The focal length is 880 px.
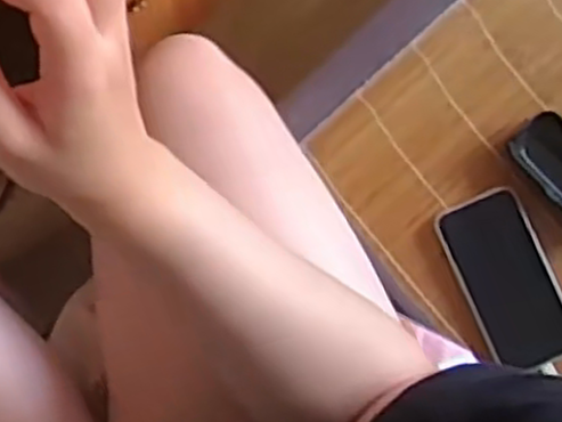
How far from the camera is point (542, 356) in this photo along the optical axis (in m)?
0.74

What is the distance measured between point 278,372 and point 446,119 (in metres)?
0.34

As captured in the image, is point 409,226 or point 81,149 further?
point 409,226

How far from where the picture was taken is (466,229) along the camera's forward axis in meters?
0.73

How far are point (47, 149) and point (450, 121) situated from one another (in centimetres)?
45.6

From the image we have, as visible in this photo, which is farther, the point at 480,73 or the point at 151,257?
the point at 480,73

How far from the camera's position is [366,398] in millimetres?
492

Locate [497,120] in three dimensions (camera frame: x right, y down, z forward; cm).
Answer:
(18.2, -7.6, 74.3)

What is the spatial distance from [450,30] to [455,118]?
74mm

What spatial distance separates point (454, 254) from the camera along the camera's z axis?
2.408 ft

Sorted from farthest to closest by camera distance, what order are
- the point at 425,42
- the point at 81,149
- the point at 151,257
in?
1. the point at 425,42
2. the point at 151,257
3. the point at 81,149

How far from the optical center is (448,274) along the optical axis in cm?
73.8

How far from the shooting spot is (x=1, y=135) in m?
0.36

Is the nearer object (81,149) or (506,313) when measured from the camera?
(81,149)

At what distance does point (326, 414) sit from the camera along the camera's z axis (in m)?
0.49

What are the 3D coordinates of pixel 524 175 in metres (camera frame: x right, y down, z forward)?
(0.203, -0.030, 0.739)

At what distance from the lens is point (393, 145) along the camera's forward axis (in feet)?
2.43

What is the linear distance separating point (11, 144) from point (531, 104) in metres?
0.51

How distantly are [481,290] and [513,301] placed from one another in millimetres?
30

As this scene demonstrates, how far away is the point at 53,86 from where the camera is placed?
355 mm

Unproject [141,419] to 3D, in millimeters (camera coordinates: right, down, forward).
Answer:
(-92, 138, 578)

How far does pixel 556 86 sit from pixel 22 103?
20.92 inches

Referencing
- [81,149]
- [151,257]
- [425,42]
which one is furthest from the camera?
[425,42]
